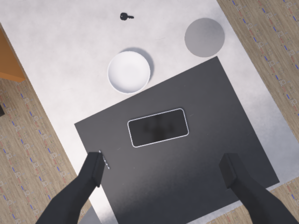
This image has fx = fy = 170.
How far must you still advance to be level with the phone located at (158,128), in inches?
Roughly 8.7 inches
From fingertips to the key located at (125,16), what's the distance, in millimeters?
Roughly 436 millimeters
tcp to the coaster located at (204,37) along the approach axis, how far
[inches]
Roughly 15.0 inches
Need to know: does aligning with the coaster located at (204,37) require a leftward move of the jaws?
Nope
